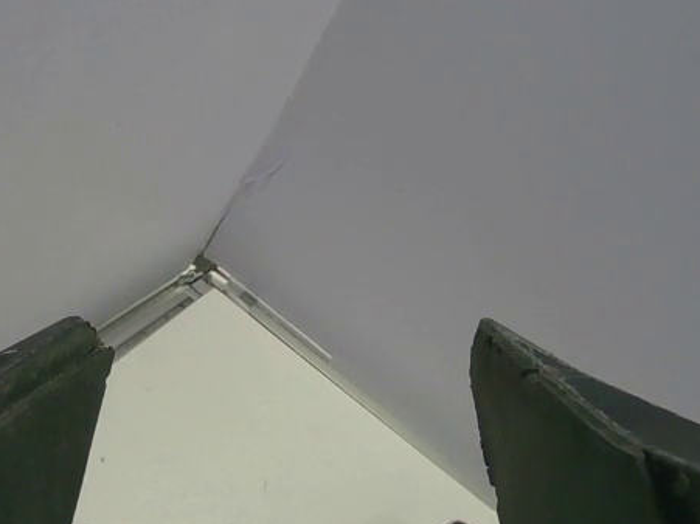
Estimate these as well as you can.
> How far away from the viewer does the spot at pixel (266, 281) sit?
0.854m
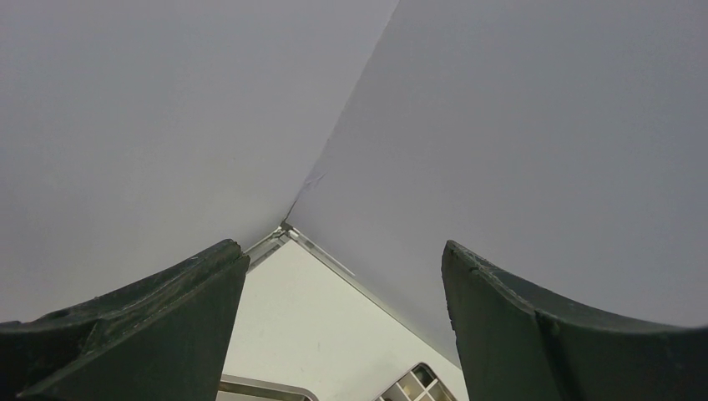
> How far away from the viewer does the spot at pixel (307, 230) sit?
0.879m
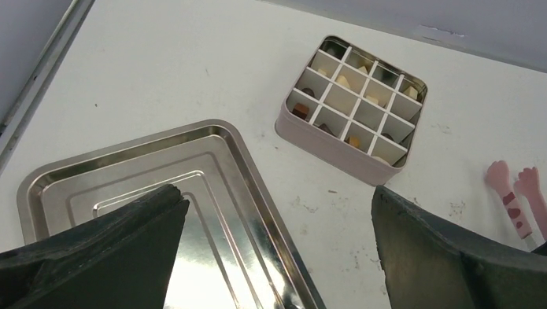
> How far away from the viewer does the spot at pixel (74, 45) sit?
0.493m
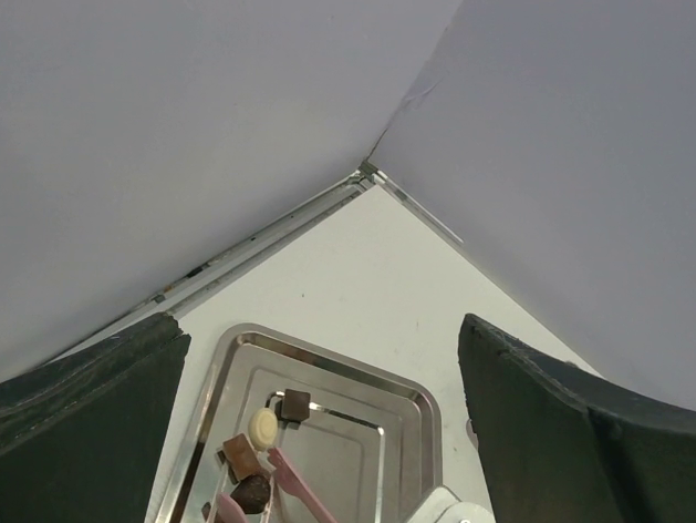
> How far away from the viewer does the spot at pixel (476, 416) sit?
0.130m
